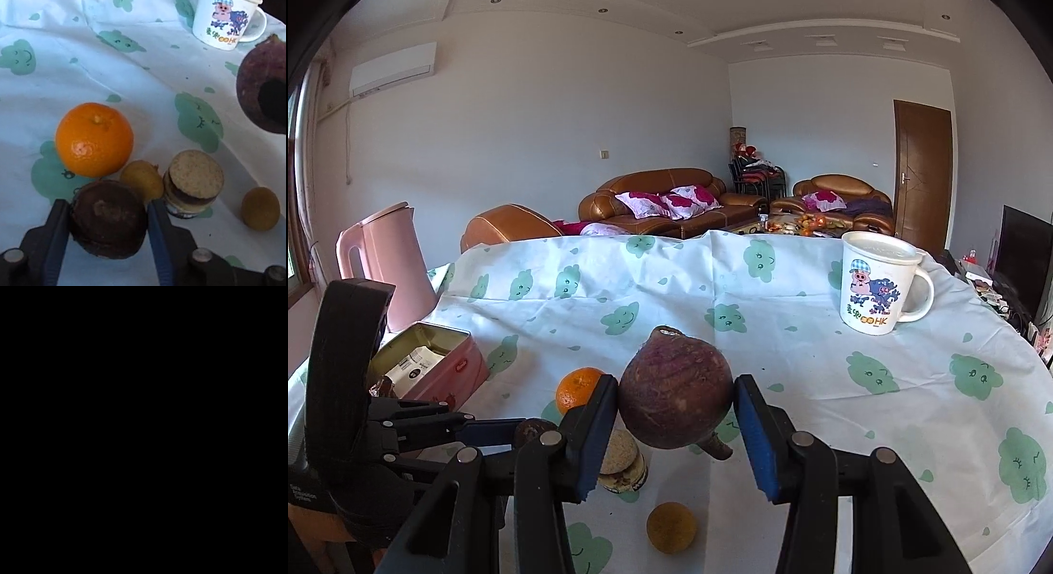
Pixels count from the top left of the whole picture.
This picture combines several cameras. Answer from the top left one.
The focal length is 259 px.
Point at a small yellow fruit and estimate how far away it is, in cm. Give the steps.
Pixel: (142, 178)
Edges: (127, 164), (162, 195)
Span in pixels = sqrt((162 - 127)^2 + (195 - 164)^2) = 47 px
Actual span ≈ 2.6 cm
Distance = focal length * actual span / span in pixels = 259 * 2.6 / 47 = 14.3 cm
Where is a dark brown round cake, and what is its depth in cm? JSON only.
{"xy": [108, 218], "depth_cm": 10.7}
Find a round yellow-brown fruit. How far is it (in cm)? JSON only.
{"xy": [260, 208], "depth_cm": 13.6}
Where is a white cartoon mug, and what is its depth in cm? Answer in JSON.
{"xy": [227, 11], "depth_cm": 29.4}
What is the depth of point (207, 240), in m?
0.136
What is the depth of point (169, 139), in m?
0.190
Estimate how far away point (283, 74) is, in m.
0.096
